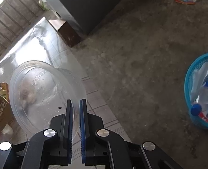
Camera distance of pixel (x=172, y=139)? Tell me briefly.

That's 0.536 m.

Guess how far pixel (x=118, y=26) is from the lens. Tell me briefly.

I'd say 0.994 m.

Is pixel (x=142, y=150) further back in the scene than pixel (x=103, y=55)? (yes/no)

No

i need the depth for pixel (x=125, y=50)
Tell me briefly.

0.863 m, roughly.

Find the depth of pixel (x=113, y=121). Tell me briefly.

Its depth is about 0.204 m.

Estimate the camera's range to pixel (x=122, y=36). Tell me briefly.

Around 0.931 m.

